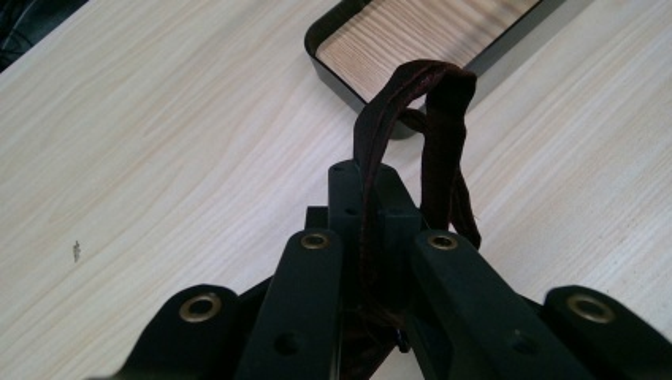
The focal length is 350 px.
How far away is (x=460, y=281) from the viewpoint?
64mm

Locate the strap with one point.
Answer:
[438,102]

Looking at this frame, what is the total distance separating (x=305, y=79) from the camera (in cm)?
25.6

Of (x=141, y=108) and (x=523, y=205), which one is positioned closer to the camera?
(x=523, y=205)

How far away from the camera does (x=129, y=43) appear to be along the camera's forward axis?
1.006 ft

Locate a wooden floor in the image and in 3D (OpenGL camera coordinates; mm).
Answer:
(241, 116), at (-71, 56, -258)

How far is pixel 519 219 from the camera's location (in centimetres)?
19.8

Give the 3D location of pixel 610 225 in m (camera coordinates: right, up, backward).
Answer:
(0.152, -0.020, -0.188)

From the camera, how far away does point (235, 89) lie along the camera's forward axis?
0.27 metres

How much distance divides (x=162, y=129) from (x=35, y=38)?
5.029 feet

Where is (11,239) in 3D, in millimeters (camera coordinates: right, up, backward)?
(-254, -39, -267)

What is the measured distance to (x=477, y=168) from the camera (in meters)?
0.21

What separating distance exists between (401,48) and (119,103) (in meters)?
0.23

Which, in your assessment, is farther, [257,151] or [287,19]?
[287,19]

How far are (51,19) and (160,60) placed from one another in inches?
59.00

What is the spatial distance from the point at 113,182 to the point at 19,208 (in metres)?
0.09

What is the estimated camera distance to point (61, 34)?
1.081ft

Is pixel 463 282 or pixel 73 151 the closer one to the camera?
pixel 463 282

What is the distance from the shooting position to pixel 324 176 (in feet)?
0.76
